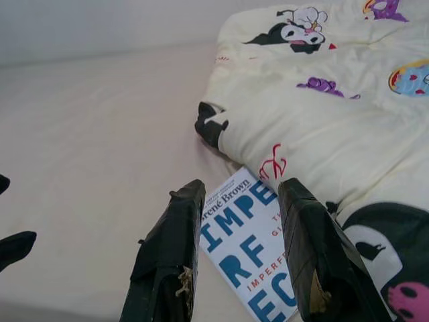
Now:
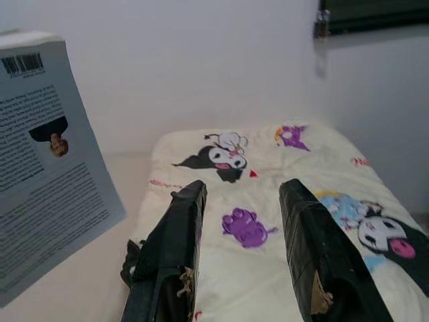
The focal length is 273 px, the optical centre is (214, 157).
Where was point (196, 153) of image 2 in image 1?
[267, 32]
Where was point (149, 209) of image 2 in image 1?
[218, 80]
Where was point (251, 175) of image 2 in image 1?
[331, 47]
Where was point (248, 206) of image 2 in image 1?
[326, 76]
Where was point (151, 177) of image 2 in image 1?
[218, 55]
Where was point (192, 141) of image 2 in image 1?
[263, 19]
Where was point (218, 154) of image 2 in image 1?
[292, 32]
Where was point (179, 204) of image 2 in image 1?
on the gripper
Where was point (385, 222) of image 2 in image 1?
out of view
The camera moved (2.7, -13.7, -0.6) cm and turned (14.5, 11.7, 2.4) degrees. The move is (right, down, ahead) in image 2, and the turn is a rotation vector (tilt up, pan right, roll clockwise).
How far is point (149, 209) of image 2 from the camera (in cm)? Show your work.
Same point in image 1: (218, 80)
Lens distortion: small
Without the rotation = (218, 80) rotated by (-14.5, -11.7, -2.4) degrees = (160, 152)
Disparity in y = 152 - 209 = -57 px
Pixels from centre = 152 - 157 = -5 px
Depth = (focal length * move down - pixels from centre * move ahead) / disparity = (273 * (-13.7) - (-5) * (-0.6)) / (-57) = (-3740.1 - 3) / (-57) = -3743.1 / (-57) = 65.7 cm
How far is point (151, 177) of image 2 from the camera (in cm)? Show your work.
Same point in image 1: (218, 55)
Lens distortion: small
Without the rotation = (218, 55) rotated by (-14.5, -11.7, -2.4) degrees = (160, 128)
Disparity in y = 128 - 177 = -49 px
Pixels from centre = 128 - 157 = -29 px
Depth = (focal length * move down - pixels from centre * move ahead) / disparity = (273 * (-13.7) - (-29) * (-0.6)) / (-49) = (-3740.1 - 17.4) / (-49) = -3757.5 / (-49) = 76.7 cm
